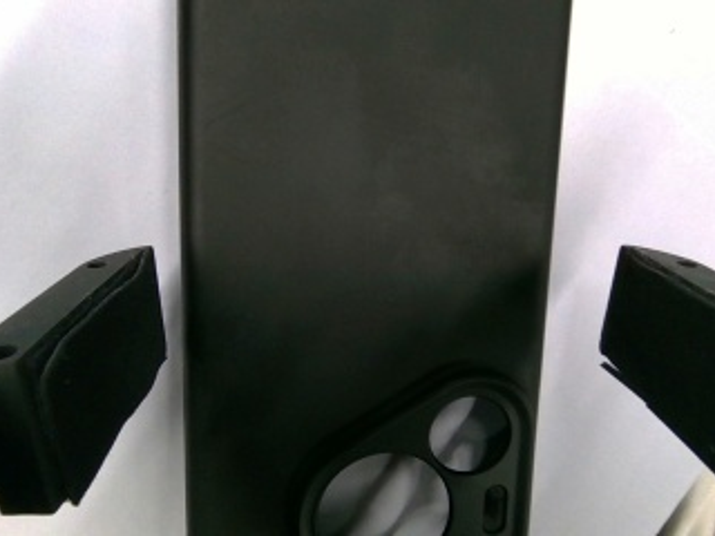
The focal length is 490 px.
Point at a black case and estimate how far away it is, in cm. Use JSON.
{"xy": [372, 108], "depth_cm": 8.7}
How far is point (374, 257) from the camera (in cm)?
9.0
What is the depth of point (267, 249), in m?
0.088
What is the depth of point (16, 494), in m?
0.063
